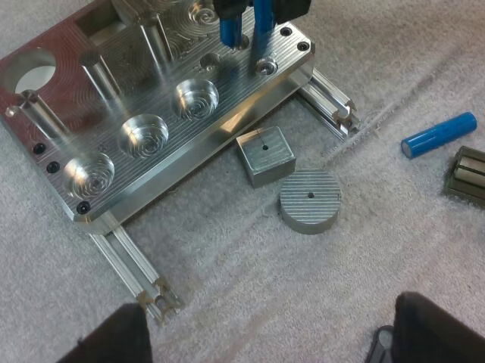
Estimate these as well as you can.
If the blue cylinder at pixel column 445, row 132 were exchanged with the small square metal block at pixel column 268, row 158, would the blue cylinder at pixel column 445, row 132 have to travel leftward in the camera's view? Yes
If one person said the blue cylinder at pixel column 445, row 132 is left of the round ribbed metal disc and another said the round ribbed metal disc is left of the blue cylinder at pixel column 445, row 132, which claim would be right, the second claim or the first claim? The second claim
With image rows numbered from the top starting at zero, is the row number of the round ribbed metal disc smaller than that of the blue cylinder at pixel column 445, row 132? No
